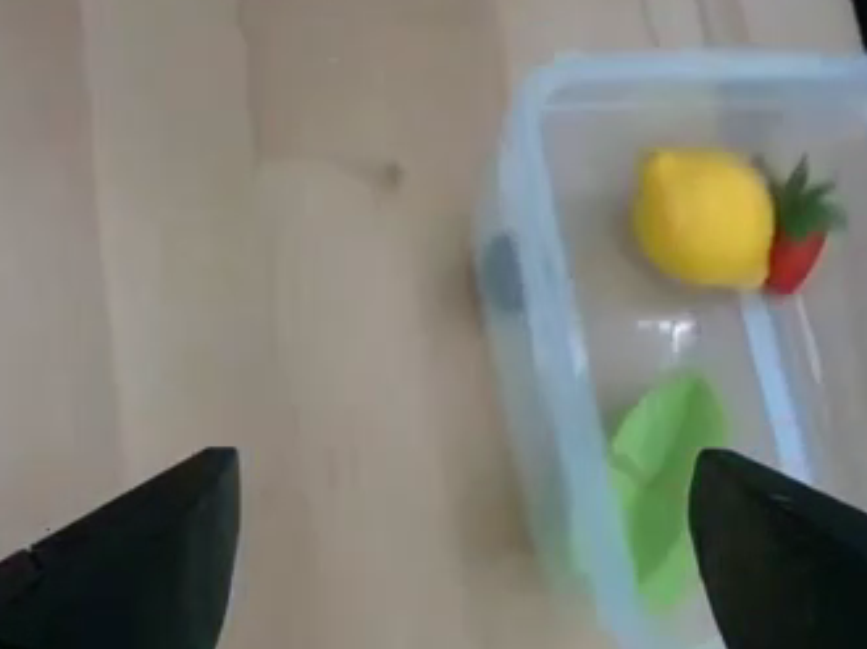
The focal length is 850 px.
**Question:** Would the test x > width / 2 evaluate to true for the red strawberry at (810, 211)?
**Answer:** yes

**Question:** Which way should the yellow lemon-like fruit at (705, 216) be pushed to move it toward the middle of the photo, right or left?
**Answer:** left

